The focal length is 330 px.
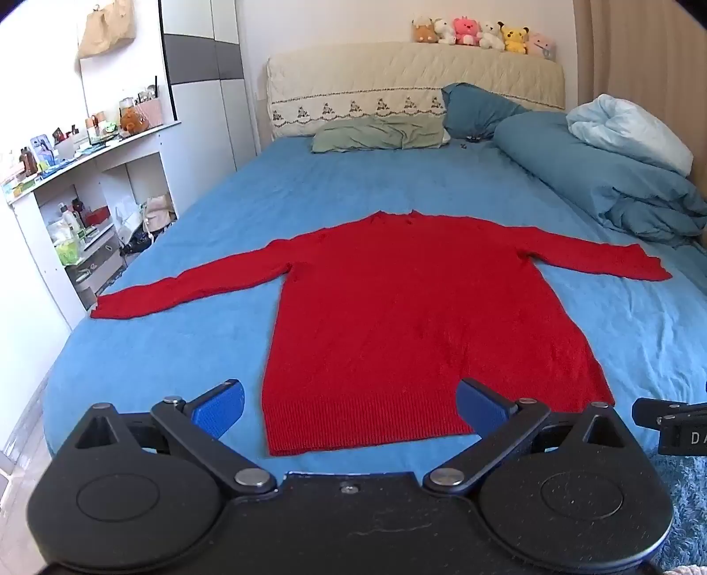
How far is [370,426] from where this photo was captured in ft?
1.066

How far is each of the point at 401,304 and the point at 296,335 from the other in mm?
156

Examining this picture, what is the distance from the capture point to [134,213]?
3.693ft

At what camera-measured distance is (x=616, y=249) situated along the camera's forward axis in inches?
21.57

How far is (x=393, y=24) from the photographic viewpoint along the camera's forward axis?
4.485 ft

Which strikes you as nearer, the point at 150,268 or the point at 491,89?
the point at 150,268

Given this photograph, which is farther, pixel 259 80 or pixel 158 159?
pixel 259 80

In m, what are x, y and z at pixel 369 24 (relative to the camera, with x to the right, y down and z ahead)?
(0.102, -1.626, 1.385)

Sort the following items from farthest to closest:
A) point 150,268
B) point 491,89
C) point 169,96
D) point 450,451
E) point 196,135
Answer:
point 491,89 > point 196,135 > point 169,96 > point 150,268 > point 450,451

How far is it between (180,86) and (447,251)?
4.256 feet

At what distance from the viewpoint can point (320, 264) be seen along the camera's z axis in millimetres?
579

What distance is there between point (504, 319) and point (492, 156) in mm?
1030

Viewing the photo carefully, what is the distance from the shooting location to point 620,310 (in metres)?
0.421

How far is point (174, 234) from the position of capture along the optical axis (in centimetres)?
75.2

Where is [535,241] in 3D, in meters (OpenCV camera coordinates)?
(0.382, -0.132, 0.597)

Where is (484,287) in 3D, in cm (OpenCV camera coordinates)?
(21.0, -2.7, 49.3)

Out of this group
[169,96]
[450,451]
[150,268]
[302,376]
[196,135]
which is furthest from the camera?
[196,135]

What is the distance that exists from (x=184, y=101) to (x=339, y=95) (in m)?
0.861

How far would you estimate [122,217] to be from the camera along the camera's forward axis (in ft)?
3.608

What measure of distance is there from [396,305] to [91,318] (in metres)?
0.588

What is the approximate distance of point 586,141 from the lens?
0.716 m

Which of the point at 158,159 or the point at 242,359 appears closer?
the point at 242,359

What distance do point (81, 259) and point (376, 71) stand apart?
1.688 meters
